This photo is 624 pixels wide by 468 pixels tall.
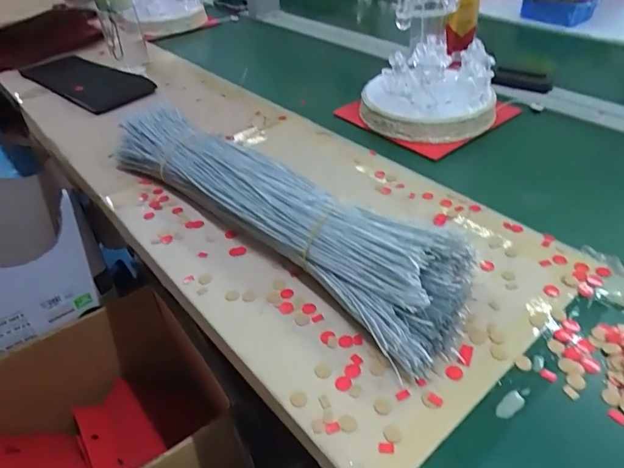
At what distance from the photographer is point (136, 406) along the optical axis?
866mm

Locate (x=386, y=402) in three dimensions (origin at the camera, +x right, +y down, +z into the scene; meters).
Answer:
(0.059, 0.133, 0.359)

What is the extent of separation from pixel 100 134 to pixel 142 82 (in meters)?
0.142

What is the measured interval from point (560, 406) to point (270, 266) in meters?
0.287

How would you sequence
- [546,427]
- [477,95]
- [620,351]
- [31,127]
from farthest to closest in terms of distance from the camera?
[31,127] → [477,95] → [620,351] → [546,427]

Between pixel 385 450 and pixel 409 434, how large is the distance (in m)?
0.022

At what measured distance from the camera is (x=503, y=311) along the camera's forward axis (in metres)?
0.423

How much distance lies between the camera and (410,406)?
0.357 meters

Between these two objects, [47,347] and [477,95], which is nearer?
[477,95]

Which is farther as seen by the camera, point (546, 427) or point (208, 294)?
point (208, 294)

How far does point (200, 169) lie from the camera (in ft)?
1.761

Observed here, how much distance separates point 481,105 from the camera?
2.220ft

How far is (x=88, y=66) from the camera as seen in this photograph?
0.970 metres

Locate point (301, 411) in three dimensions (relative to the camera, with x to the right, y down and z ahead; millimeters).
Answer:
(-8, 139, 359)

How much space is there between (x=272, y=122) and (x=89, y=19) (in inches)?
30.07

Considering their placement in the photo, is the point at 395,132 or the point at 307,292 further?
the point at 395,132

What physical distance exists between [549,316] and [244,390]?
1.988 ft

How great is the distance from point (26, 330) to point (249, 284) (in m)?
0.575

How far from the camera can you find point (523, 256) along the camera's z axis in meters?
0.480

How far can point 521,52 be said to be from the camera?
3.823 ft

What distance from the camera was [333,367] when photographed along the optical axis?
1.271 ft

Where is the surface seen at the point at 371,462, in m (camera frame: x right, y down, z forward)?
(0.043, 0.163, 0.326)

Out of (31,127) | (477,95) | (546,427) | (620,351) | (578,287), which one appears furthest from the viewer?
(31,127)
